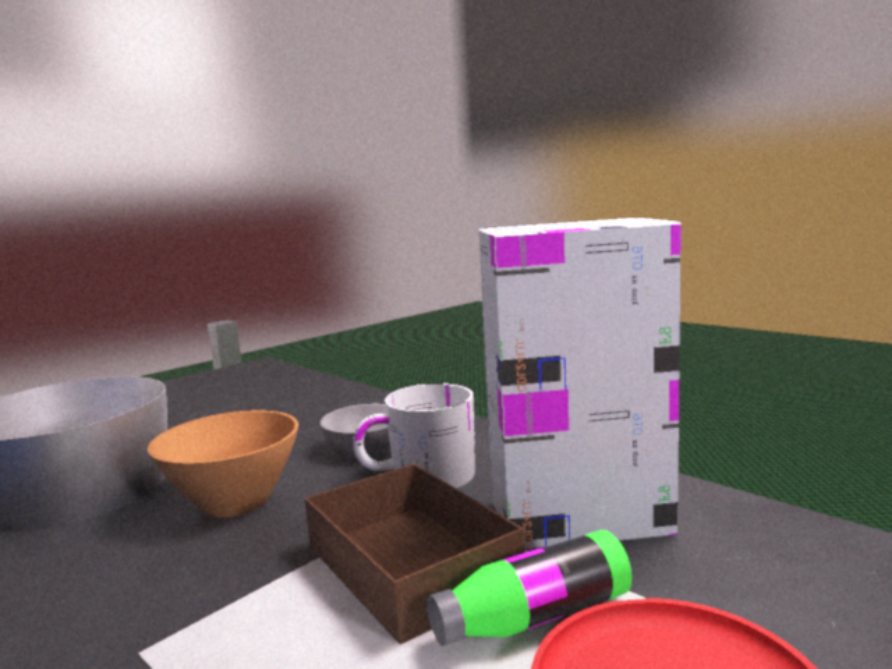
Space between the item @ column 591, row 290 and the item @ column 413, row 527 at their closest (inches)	0.7in
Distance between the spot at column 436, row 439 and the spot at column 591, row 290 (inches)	8.8in
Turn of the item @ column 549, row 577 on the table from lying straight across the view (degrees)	24°
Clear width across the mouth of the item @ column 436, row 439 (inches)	3.3in
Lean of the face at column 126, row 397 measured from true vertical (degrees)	6°
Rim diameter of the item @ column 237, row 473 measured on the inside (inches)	5.1in
